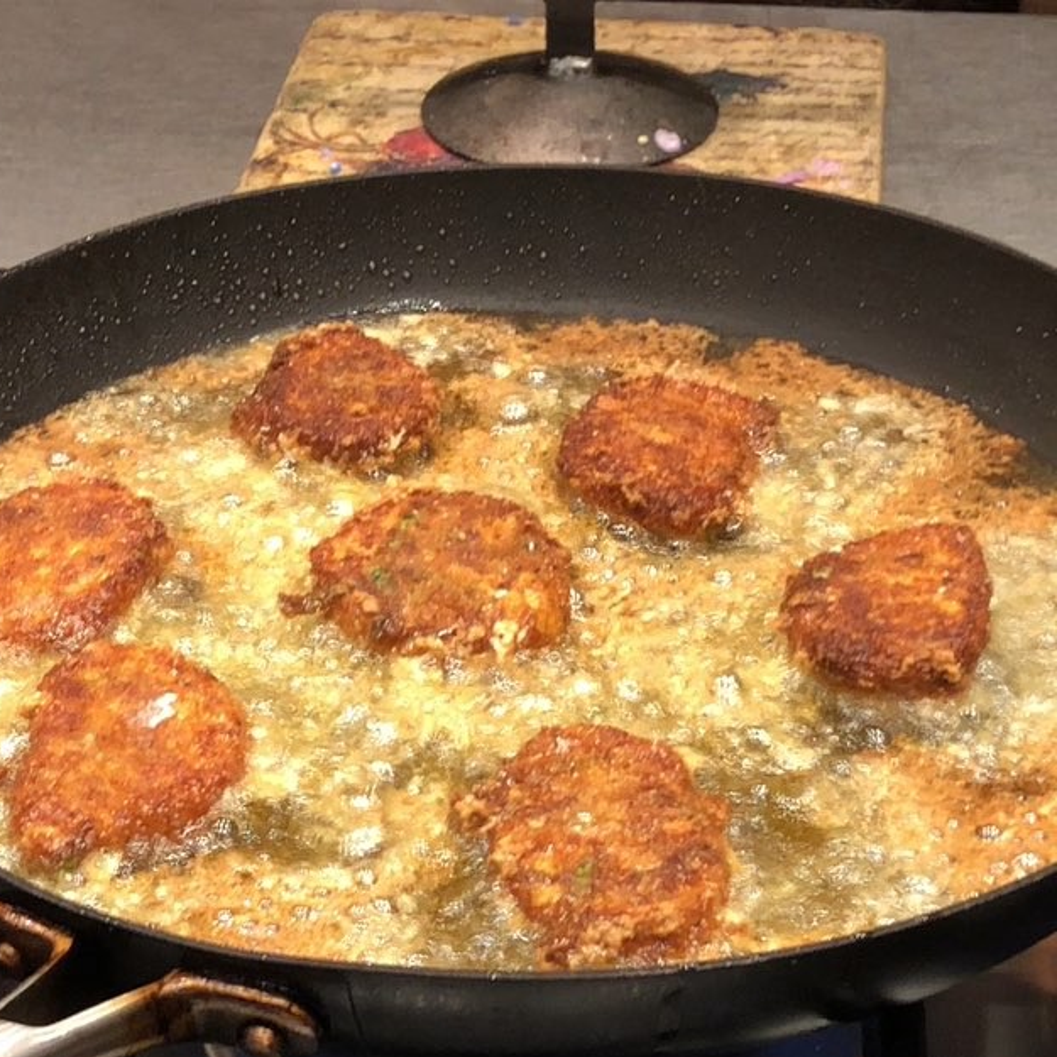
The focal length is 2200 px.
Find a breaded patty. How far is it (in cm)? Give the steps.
Location: (442, 575)
Endpoints: (286, 599), (567, 579)
Size in pixels = sqrt((567 - 286)^2 + (599 - 579)^2) = 282 px
True size: about 7.1 cm
Distance from the camera = focal length * true size / size in pixels = 2200 * 7.1 / 282 = 55.4 cm
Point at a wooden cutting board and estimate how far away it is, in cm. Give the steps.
Location: (743, 68)
Endpoints: (281, 93), (880, 98)
Size in pixels = sqrt((880 - 281)^2 + (98 - 93)^2) = 599 px
True size: about 22.5 cm
Distance from the camera = focal length * true size / size in pixels = 2200 * 22.5 / 599 = 82.6 cm
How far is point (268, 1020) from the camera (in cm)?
44.5
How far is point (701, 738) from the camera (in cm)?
52.9
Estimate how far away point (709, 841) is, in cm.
49.9
